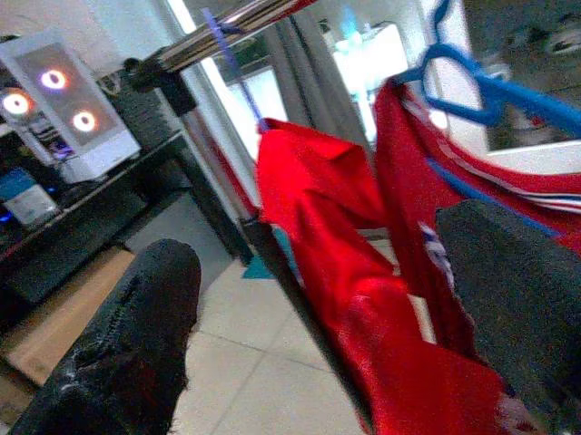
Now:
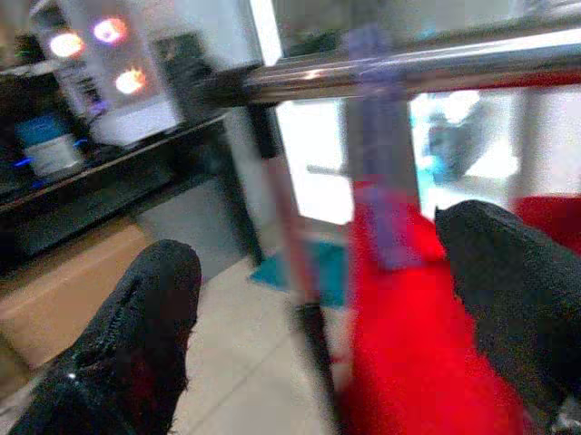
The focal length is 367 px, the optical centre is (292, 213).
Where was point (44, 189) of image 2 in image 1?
[32, 233]
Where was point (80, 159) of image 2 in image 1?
[59, 201]
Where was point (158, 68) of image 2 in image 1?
[109, 101]
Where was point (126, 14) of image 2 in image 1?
[68, 60]
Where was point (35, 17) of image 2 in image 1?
out of view
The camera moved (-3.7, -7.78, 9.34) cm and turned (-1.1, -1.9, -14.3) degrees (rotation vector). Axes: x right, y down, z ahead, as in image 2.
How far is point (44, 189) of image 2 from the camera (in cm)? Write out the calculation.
Match in image 1: (32, 233)
Lens distortion: small
Without the rotation = (32, 233) rotated by (1.1, 1.9, 14.3) degrees = (53, 164)
Shift in y = 164 - 189 = -25 px
Pixels from centre = 164 - 213 = -49 px
Depth = (focal length * move down - pixels from centre * move ahead) / shift = (367 * (-7.78) - (-49) * 9.34) / (-25) = (-2855.26 - (-457.66)) / (-25) = -2397.6 / (-25) = 95.9 cm
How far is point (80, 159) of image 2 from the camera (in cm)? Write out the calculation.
Match in image 1: (59, 201)
Lens distortion: small
Without the rotation = (59, 201) rotated by (1.1, 1.9, 14.3) degrees = (86, 140)
Shift in y = 140 - 159 = -19 px
Pixels from centre = 140 - 213 = -73 px
Depth = (focal length * move down - pixels from centre * move ahead) / shift = (367 * (-7.78) - (-73) * 9.34) / (-19) = (-2855.26 - (-681.82)) / (-19) = -2173.44 / (-19) = 114.4 cm
